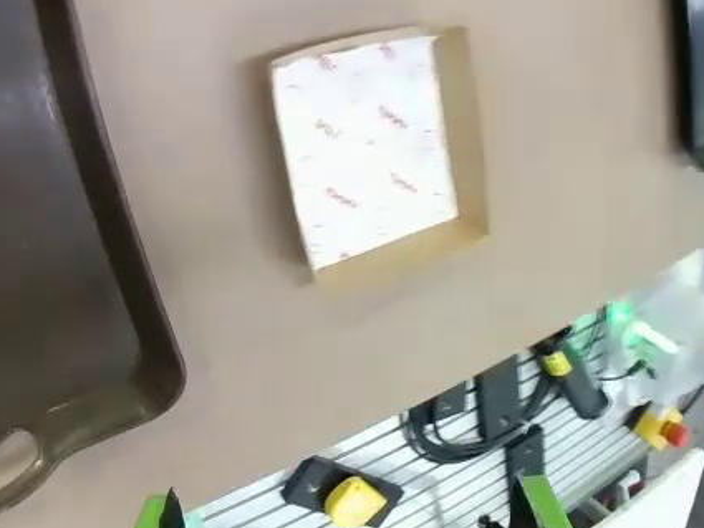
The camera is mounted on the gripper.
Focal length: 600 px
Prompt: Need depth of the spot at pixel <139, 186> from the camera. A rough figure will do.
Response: 0.31 meters

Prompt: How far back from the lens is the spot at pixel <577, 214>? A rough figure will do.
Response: 0.48 meters

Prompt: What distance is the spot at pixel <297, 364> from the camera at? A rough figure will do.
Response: 0.39 meters

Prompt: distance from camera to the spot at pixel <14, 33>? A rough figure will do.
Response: 0.25 meters

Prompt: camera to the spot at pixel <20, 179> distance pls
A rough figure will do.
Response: 0.27 meters

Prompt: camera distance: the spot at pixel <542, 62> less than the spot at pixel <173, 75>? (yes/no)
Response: no

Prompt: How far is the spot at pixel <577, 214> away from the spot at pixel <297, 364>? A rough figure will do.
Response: 0.26 meters

